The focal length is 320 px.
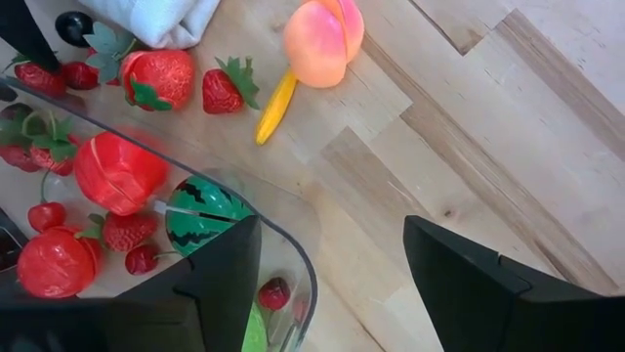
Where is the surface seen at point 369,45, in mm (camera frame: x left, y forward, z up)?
(-41, 223, 91)

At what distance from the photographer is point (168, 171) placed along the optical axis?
0.23 m

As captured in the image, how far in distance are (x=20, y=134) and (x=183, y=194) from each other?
0.16 metres

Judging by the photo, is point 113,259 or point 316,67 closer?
point 316,67

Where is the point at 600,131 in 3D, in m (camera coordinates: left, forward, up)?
(-0.187, 0.204, 0.028)

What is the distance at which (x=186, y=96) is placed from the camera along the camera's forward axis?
0.756 ft

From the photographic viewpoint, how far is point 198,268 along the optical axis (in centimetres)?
6.8

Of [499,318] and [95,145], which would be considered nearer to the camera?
[499,318]

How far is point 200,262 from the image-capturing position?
7.0cm

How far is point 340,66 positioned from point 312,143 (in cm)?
6.1

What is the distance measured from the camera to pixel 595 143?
0.20 metres

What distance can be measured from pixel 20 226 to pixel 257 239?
1.013 ft

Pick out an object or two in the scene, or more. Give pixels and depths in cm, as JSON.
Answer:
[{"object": "peach", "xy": [324, 41], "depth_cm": 18.8}]

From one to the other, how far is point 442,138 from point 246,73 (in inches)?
5.64

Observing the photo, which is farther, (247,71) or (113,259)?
(113,259)

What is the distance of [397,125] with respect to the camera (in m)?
0.22

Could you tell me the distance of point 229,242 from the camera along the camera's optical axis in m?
0.08

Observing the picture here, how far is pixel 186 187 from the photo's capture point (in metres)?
0.20
